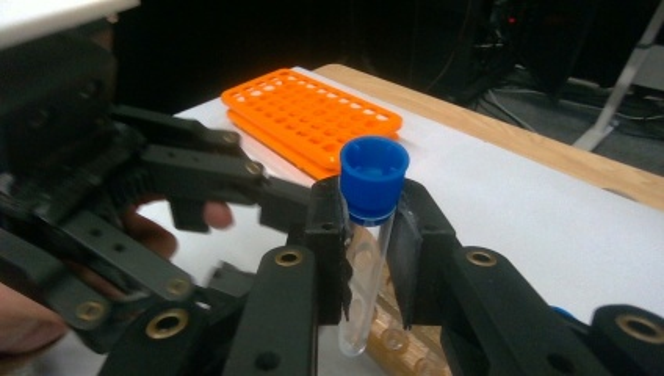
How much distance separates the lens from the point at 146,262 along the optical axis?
10.3 centimetres

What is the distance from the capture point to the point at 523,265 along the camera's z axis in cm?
29.9

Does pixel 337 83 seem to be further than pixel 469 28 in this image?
No

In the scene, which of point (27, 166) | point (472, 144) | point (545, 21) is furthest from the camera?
point (545, 21)

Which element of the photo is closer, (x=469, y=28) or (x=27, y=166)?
(x=27, y=166)

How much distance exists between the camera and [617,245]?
30.9 cm

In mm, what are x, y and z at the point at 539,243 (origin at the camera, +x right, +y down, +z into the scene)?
(195, 51, 316)

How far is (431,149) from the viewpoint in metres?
0.437

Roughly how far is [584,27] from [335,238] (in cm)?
166.6

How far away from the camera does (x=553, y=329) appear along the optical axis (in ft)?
0.168

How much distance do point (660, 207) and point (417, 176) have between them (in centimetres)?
25.8

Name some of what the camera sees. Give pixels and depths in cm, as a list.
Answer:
- tube (364, 274): 9.4 cm
- rack (400, 347): 23.7 cm

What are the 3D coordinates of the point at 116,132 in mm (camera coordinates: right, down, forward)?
(-82, -22, 129)

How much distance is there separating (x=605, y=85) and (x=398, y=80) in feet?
3.639

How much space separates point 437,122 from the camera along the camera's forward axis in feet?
1.709

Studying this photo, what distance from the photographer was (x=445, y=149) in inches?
17.13

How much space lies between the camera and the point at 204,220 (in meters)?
0.163

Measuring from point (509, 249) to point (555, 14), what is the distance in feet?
5.585
